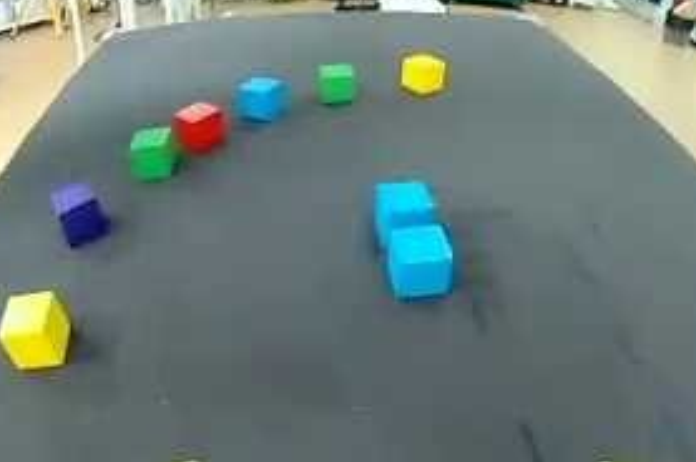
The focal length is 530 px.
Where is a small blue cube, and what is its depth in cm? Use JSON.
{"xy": [420, 252], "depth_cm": 29.3}
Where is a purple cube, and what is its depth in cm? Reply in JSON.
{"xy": [81, 214], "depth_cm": 30.1}
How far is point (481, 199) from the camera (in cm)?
38.7
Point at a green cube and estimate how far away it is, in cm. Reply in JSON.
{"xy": [154, 151], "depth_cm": 35.8}
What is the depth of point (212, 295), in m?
0.293
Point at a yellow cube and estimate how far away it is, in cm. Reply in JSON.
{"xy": [36, 327], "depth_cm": 22.1}
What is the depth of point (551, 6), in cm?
387.3
